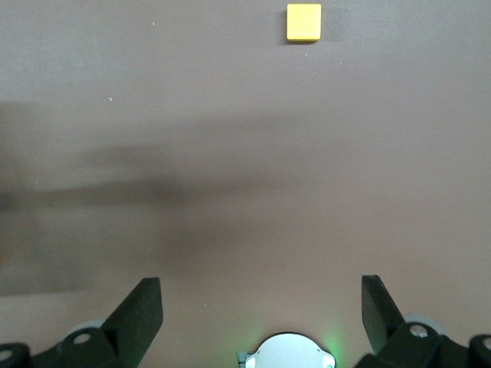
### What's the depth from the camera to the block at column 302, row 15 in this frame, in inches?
19.9 in.

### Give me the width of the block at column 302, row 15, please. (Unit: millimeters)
49 mm.

